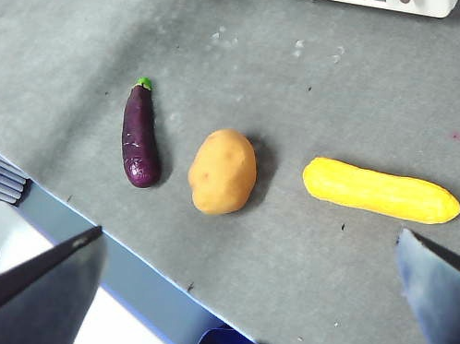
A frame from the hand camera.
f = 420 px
Prompt: Jaw opening for the potato in centimeters? A rough figure will do.
Response: 7

Prompt: From the camera's point of view, which is nearer: the potato or the eggplant?
Response: potato

Prompt: What is the direct line distance between the corn cob at (x=381, y=190) and the potato at (x=223, y=171) in centimeters? A rough figure will do.
Response: 14

Prompt: Looking at the eggplant, how wide is it in centimeters? A rough figure will do.
Response: 4

Prompt: How far away from the viewer does the corn cob sit in centimeters? A rough figure will do.
Response: 35

